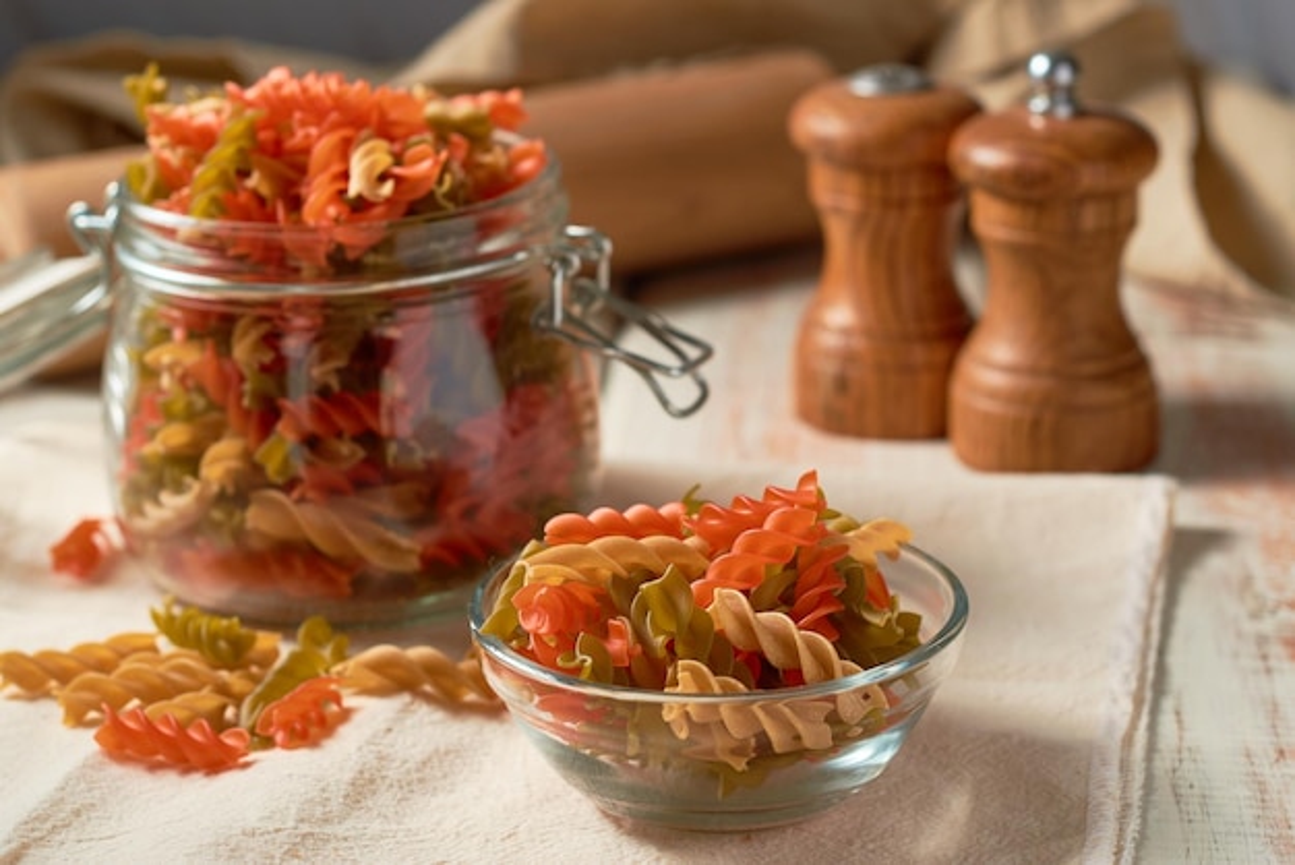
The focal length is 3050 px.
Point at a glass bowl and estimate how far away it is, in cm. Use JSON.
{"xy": [731, 729], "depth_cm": 58.6}
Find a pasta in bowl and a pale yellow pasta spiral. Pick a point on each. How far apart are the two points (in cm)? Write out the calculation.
Pasta in bowl: pixel (718, 654), depth ≈ 60.1 cm
Pale yellow pasta spiral: pixel (613, 559), depth ≈ 61.1 cm
Offset across the image ≈ 2.8 cm
Depth offset = 61.1 − 60.1 = 1.0 cm
Distance = √(offset across the image² + depth offset²) = √(2.8² + 1.0²) = 3.0 cm
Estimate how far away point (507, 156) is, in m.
0.724
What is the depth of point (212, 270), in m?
0.690
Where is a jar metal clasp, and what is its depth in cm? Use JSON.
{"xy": [600, 338], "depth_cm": 72.4}
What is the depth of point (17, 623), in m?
0.715
